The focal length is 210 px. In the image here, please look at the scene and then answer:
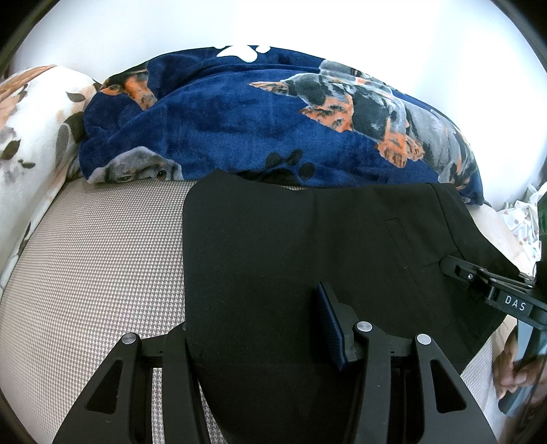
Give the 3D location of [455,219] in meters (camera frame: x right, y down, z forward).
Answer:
(0.207, -0.012, 0.174)

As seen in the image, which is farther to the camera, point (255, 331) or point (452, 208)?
point (452, 208)

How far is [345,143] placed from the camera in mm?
218

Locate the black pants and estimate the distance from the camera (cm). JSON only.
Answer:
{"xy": [307, 246], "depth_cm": 14.4}

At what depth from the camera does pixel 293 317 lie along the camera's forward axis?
10.7cm

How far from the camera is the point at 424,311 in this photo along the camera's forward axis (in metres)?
0.128

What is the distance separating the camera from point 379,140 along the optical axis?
0.222 m

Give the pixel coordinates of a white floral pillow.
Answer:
[30,136]

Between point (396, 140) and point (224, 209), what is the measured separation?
0.234m

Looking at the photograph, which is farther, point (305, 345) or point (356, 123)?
point (356, 123)

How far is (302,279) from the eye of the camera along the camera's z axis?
126 mm

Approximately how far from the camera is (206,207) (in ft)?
0.483

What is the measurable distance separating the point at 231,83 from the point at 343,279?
229 millimetres

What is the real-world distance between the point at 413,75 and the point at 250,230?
475 mm

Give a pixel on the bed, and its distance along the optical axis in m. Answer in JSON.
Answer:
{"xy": [95, 266], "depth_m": 0.128}

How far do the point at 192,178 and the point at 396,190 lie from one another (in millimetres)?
221

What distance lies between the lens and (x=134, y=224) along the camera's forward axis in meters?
0.167

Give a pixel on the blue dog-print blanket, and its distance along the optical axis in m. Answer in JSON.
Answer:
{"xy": [256, 123], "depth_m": 0.194}

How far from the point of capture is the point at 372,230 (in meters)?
0.170

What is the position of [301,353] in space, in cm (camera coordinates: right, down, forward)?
(1.4, 6.3, 9.4)

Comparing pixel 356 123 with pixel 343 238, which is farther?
pixel 356 123

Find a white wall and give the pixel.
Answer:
(273, 24)
